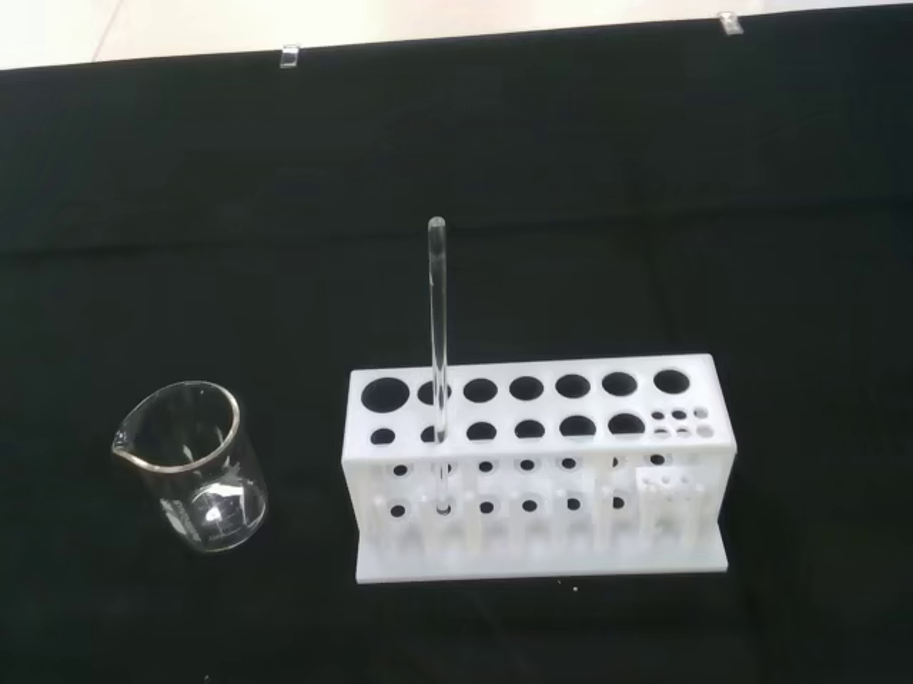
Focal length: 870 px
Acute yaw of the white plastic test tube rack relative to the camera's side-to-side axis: 0 degrees
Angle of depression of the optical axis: 47 degrees
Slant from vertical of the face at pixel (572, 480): 7 degrees
